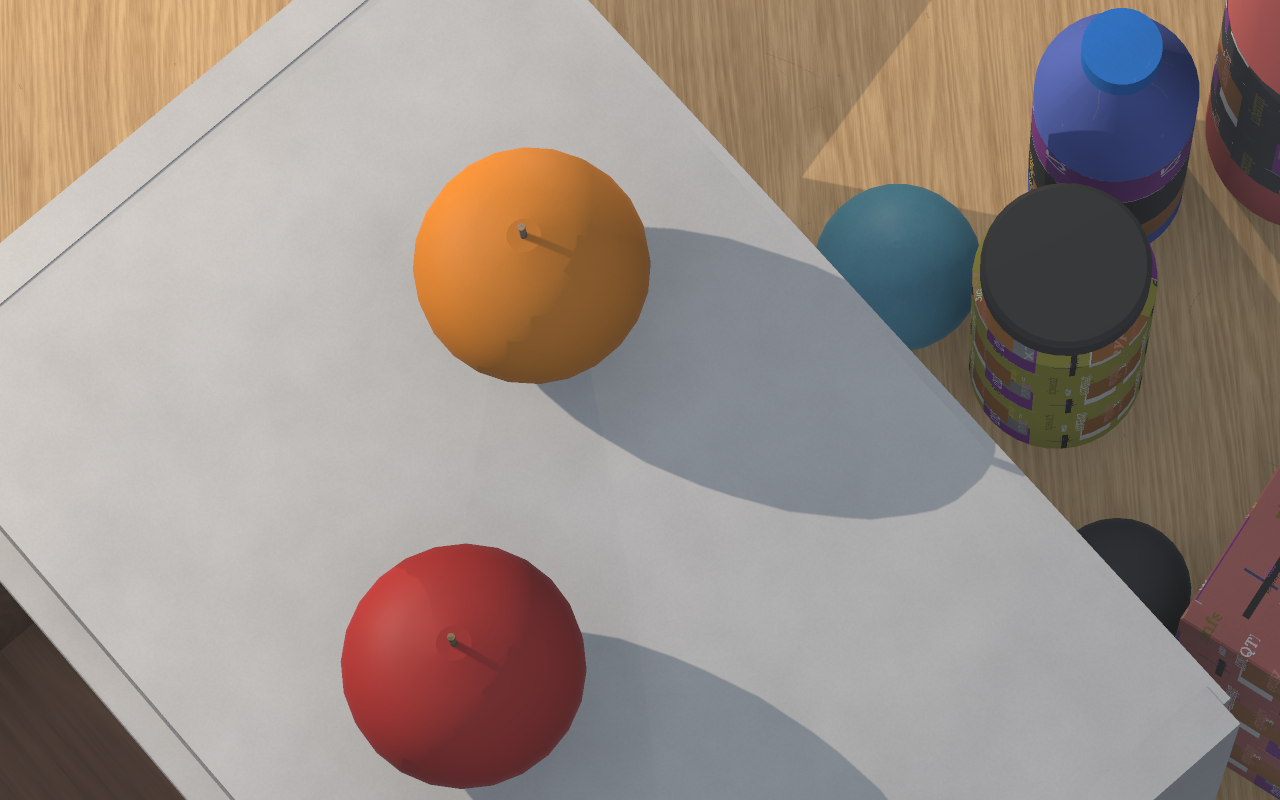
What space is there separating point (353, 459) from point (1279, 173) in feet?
1.440

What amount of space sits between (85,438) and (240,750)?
12.2cm

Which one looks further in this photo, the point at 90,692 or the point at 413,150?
the point at 90,692

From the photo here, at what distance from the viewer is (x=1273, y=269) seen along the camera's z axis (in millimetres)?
2023

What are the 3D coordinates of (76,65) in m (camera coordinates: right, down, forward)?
(-0.232, -0.138, 2.072)

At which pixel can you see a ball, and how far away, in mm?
[905, 259], 1963 mm

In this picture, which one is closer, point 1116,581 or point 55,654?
point 1116,581

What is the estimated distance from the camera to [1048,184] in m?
1.973

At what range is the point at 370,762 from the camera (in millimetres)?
1691

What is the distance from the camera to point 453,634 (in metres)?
1.614

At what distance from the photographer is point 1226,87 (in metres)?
1.940

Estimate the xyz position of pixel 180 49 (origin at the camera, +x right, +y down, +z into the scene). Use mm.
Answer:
(-189, -144, 2071)

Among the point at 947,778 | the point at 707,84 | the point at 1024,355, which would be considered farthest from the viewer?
the point at 707,84

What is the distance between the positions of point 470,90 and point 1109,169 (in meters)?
0.289

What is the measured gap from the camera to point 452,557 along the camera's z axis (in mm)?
1644

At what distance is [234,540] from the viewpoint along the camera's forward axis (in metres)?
1.713

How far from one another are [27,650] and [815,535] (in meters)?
0.420

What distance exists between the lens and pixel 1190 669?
5.525 ft
